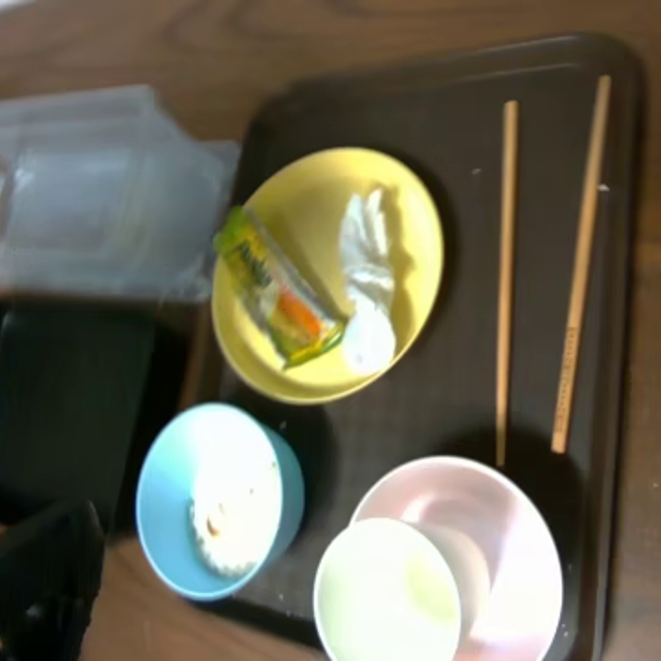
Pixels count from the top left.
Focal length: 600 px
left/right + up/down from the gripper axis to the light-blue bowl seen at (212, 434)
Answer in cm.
12.1 cm left; 16.7 cm down.
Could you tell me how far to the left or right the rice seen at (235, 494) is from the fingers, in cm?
10.5 cm left.
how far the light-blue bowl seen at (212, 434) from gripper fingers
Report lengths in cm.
34.1 cm.
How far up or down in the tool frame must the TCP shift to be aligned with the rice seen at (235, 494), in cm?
20.6 cm down.
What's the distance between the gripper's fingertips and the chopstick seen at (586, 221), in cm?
31.2 cm.
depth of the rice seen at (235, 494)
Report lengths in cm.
41.4 cm.
